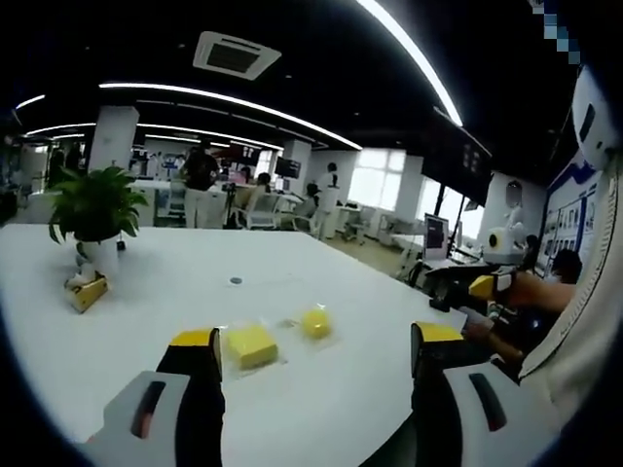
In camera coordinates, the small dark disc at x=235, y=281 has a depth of 24.1in.
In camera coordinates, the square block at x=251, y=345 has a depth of 12.8in.
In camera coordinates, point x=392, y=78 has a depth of 86.8in.
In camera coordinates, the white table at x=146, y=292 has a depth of 15.6in.
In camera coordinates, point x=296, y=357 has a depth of 14.6in.
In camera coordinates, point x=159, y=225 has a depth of 105.0in.
